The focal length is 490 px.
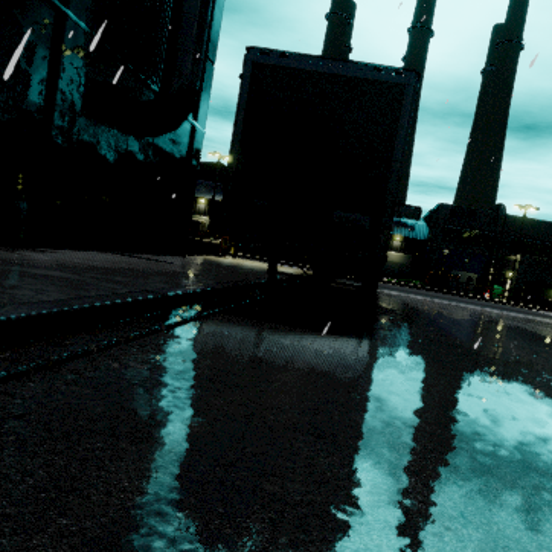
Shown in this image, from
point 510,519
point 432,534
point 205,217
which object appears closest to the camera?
point 432,534

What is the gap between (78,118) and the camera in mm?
11884

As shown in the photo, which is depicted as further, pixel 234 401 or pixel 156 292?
pixel 156 292

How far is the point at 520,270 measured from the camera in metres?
47.4

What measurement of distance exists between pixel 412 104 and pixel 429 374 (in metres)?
4.08

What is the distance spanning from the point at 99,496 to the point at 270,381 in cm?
219

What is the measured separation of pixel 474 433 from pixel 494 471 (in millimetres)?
705

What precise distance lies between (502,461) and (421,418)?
2.52ft

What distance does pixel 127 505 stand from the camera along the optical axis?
1.96 m

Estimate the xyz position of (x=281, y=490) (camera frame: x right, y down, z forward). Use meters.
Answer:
(0.03, 0.99, 2.22)

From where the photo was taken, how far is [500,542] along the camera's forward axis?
6.48 ft

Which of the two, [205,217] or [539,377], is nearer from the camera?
[539,377]

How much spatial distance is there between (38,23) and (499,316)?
1906 cm

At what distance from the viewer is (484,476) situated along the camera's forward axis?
105 inches

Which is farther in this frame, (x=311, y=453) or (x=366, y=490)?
(x=311, y=453)

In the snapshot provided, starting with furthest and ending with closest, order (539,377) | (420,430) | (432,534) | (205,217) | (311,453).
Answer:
(205,217), (539,377), (420,430), (311,453), (432,534)

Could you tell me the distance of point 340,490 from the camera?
7.51ft

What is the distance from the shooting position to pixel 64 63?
11128mm

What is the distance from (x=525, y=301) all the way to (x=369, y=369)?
1935 inches

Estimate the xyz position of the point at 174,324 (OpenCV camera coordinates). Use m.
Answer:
(-1.14, 0.57, 5.84)

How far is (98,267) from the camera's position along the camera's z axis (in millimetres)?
9050

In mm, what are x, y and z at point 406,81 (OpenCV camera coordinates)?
(1942, -2840, 7124)

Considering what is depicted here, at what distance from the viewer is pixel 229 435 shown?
280 cm
